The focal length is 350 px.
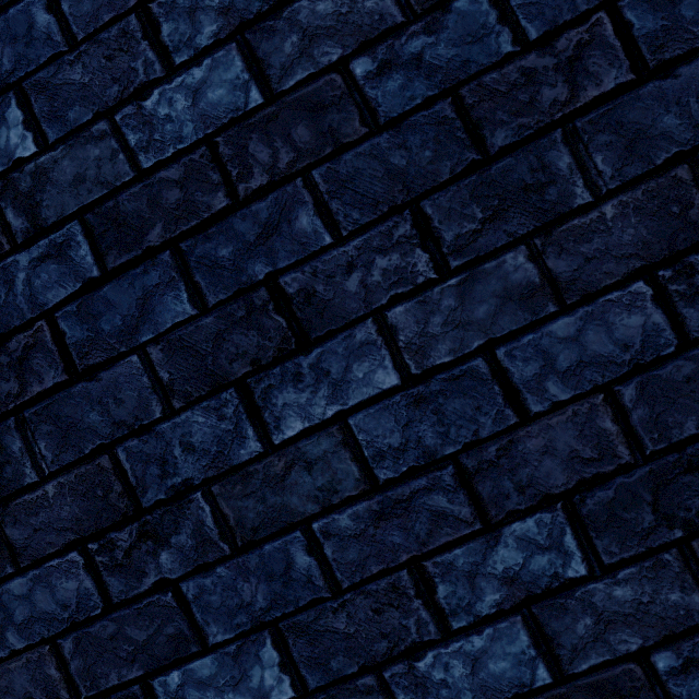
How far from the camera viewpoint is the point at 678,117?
29.7 inches

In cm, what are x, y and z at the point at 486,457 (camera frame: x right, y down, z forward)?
(31, 25, 80)

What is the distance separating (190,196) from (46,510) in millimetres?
883

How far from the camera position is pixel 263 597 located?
2.79ft

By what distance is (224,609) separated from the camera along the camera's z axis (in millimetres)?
859

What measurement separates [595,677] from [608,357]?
2.35 feet

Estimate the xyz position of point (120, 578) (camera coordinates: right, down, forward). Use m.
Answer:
(-0.58, 0.58, 0.88)

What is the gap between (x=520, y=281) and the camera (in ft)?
2.59

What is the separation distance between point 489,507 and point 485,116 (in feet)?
2.92

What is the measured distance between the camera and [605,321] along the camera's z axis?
0.77m

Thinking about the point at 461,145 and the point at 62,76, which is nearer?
the point at 461,145

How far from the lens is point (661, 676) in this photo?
770mm

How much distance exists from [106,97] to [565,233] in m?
1.15

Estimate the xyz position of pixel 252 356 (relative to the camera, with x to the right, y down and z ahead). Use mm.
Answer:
(-234, 17, 846)

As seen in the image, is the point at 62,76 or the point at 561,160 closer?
the point at 561,160

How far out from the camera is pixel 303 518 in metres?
0.84

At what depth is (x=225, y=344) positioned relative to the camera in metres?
0.85

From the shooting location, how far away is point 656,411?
77 centimetres

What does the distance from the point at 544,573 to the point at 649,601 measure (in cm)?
23

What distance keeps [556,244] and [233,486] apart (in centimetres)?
94

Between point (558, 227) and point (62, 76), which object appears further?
point (62, 76)
